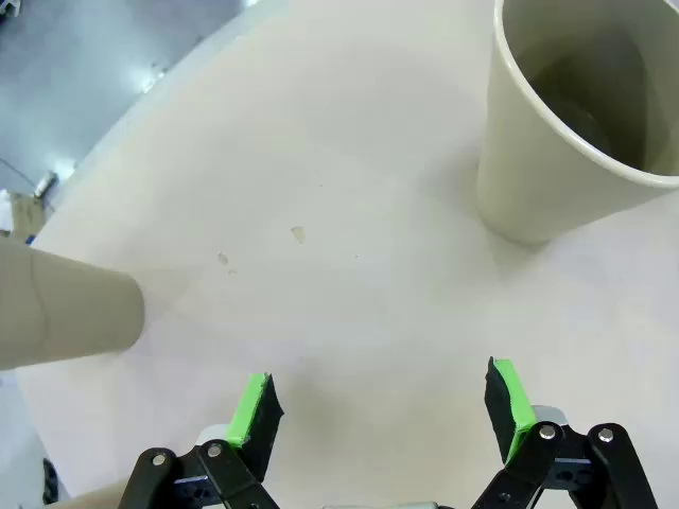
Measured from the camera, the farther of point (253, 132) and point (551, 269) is point (253, 132).
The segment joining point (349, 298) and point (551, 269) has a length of 13.3 cm.
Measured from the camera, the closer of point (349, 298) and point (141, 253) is point (349, 298).
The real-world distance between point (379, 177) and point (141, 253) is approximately 19.8 cm.
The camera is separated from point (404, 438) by 22.7 cm.
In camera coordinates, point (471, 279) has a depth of 23.2 cm.
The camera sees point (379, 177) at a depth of 25.2 cm.
